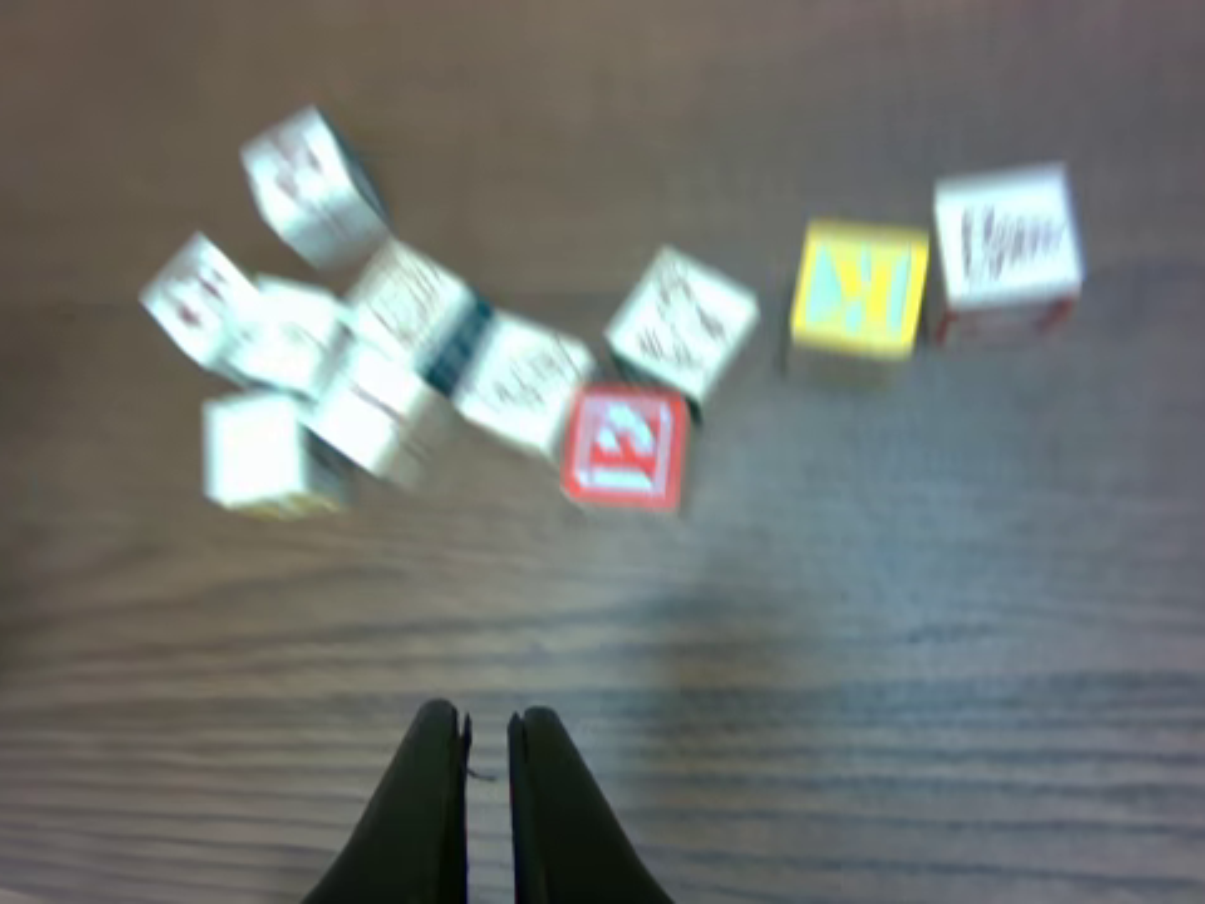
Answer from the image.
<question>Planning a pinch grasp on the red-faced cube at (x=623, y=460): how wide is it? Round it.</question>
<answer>Probably around 0.03 meters.</answer>
